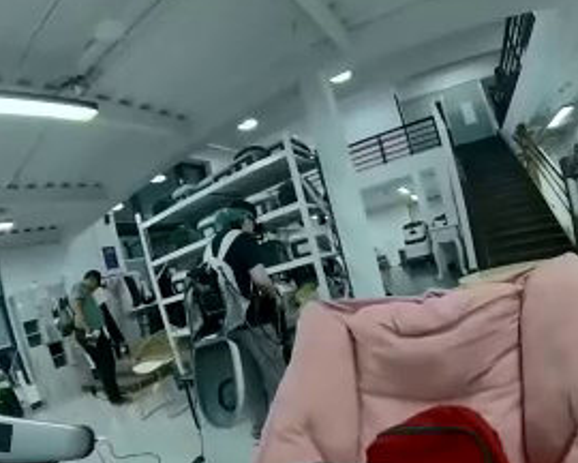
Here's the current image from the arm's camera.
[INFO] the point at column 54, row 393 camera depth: 403.9cm
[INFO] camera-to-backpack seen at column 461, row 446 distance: 34.4cm
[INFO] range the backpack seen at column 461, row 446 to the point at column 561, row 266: 39.4cm
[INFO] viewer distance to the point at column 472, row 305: 56.7cm
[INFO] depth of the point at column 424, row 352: 57.7cm
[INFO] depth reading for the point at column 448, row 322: 57.8cm
